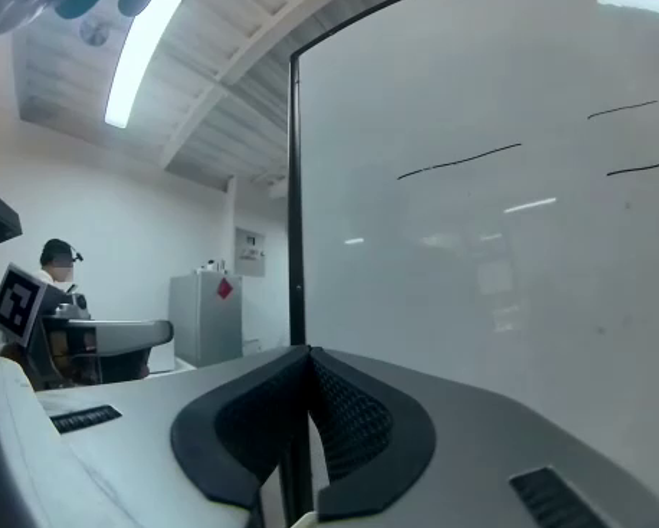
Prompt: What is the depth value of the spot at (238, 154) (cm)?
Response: Measured from the camera, the spot at (238, 154) is 251.7cm away.

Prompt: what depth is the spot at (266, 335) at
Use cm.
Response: In camera coordinates, the spot at (266, 335) has a depth of 304.1cm.

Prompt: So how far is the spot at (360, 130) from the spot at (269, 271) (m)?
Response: distance from the spot at (360, 130) to the spot at (269, 271) is roughly 3.147m

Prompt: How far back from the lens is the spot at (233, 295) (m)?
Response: Relative to the camera, the spot at (233, 295) sits at a depth of 2.267m.

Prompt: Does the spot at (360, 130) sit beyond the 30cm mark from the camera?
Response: no

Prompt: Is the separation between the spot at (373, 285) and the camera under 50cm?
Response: yes

